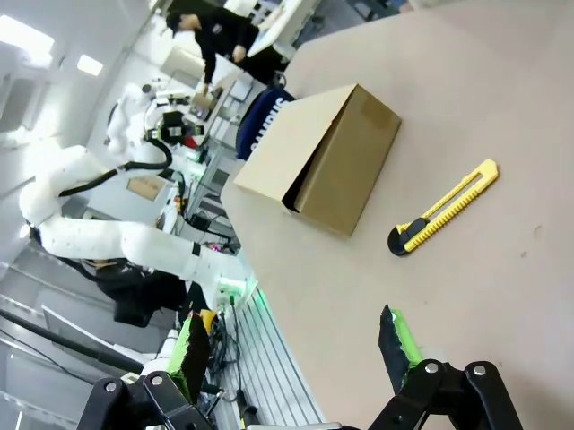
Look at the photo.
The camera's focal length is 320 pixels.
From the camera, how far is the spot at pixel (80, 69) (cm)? 318.4
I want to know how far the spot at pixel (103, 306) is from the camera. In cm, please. 371.6
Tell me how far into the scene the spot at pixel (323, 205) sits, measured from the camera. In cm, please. 41.2
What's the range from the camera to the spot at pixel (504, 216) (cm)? 24.6
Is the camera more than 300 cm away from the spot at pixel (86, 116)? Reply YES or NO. YES.
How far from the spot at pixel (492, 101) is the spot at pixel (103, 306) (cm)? 450.2
